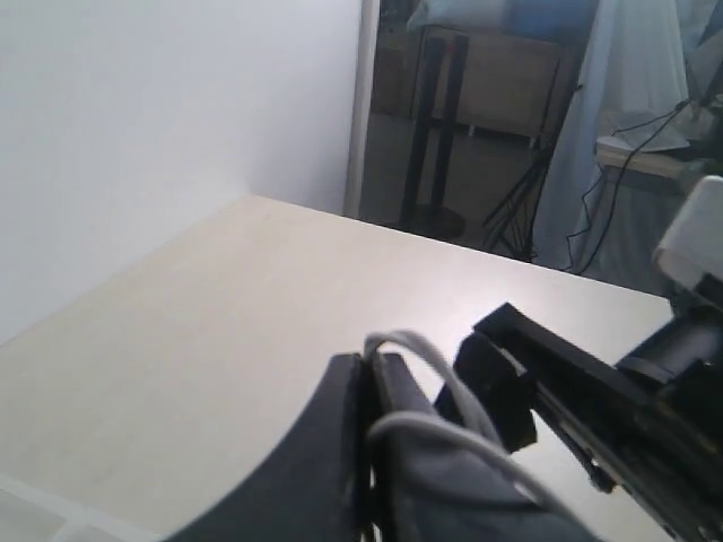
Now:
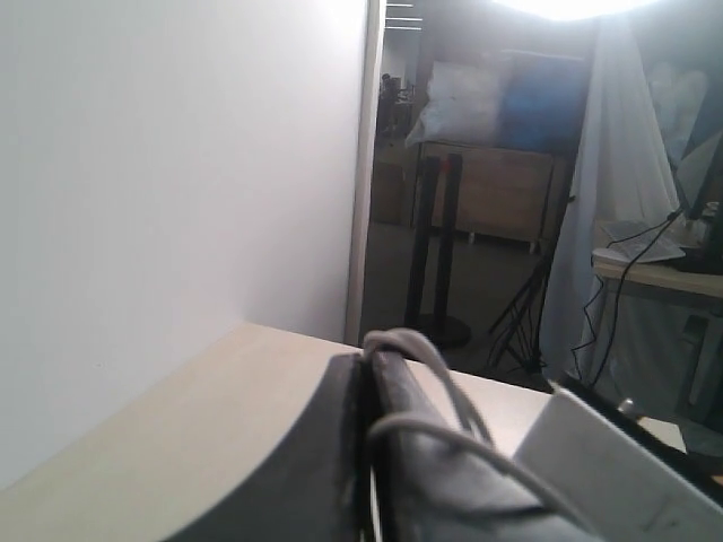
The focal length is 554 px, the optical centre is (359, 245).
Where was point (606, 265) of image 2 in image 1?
[609, 154]
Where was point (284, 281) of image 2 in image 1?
[285, 158]
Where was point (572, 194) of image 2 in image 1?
[579, 83]
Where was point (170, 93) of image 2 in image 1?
out of view
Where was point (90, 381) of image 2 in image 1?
[101, 238]
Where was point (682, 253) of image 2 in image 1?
[687, 143]
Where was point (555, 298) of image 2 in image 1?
[552, 190]
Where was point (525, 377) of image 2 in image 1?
hidden
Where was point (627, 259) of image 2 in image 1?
[631, 147]
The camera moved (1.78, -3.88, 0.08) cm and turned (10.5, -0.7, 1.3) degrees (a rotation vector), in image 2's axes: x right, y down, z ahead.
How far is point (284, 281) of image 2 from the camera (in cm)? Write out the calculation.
Match in image 1: (285, 158)
Lens distortion: small
Corrected for the turn = (285, 158) rotated by (-10.5, 0.7, -1.3) degrees = (292, 262)
Disparity in y = 262 - 281 = -19 px
Pixels from centre = 262 - 245 = 17 px
Depth = (focal length * move down - pixels from centre * move ahead) / disparity = (554 * (-3.88) - 17 * 0.08) / (-19) = (-2149.52 - 1.36) / (-19) = -2150.88 / (-19) = 113.2 cm
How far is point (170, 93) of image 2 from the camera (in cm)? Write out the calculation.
Match in image 1: out of view, so can't triangulate
Estimated depth ≈ 70.7 cm
